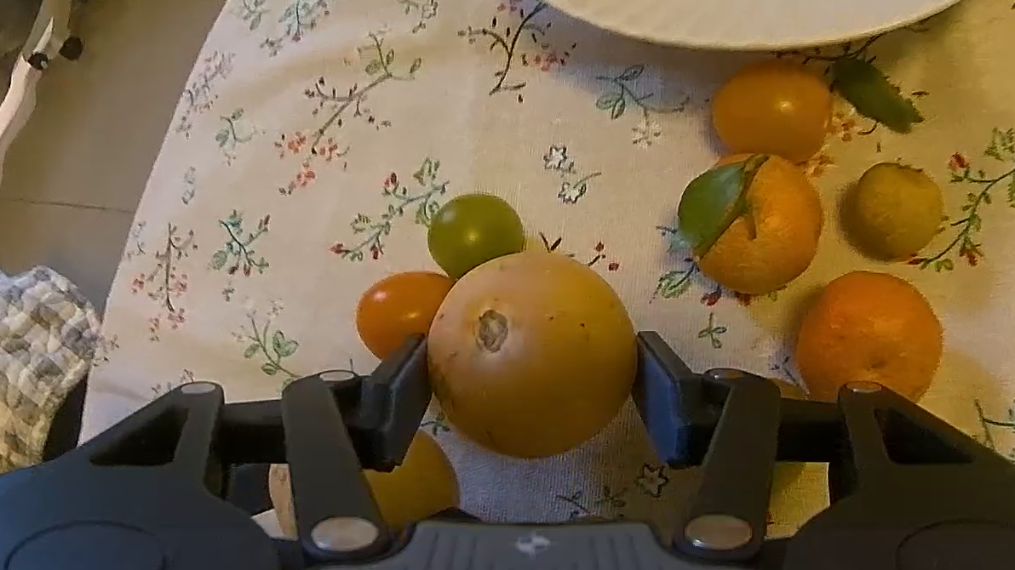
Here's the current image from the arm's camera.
- So how far away from us is the leafed tangerine at column 762, row 225 in this picture? (Unit: m)
- about 0.151 meters
- will need to grip the large round orange-brown fruit at column 532, row 354, how wide is it
(Unit: m)
- about 0.046 meters
- How far away does the large round orange-brown fruit at column 532, row 354 sit from the point where this was shot? (Unit: m)
- about 0.128 meters
